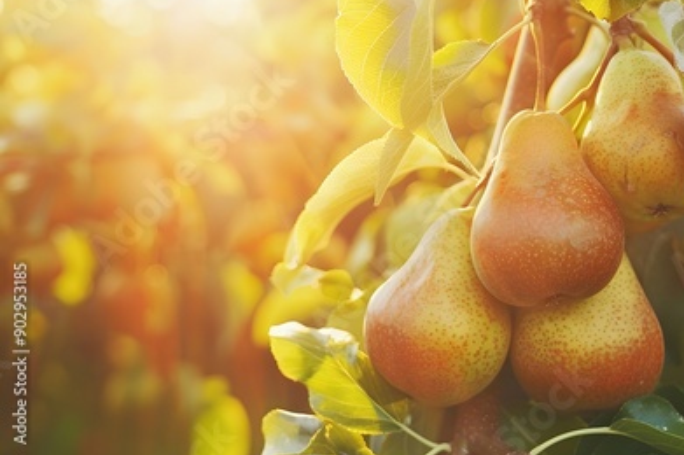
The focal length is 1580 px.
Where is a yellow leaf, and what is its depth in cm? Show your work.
Pixel: (354, 189)
Edge pixels: (284, 261), (417, 137)
Apparent size = sqrt((417 - 284)^2 + (261 - 137)^2) = 182 px
Real size: about 8.8 cm
Depth = focal length * real size / apparent size = 1580 * 8.8 / 182 = 76.4 cm
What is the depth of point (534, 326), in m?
0.690
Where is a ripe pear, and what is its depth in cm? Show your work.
Pixel: (438, 321)
Edge pixels: (434, 405), (445, 214)
Apparent size = sqrt((445 - 434)^2 + (405 - 214)^2) = 191 px
Real size: about 8.3 cm
Depth = focal length * real size / apparent size = 1580 * 8.3 / 191 = 68.7 cm
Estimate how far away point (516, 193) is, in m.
0.673
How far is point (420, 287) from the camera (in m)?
0.687
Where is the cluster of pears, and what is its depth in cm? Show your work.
Pixel: (546, 256)
Edge pixels: (427, 403), (679, 84)
Apparent size = sqrt((679 - 427)^2 + (403 - 84)^2) = 407 px
Real size: about 17.5 cm
Depth = focal length * real size / apparent size = 1580 * 17.5 / 407 = 67.9 cm
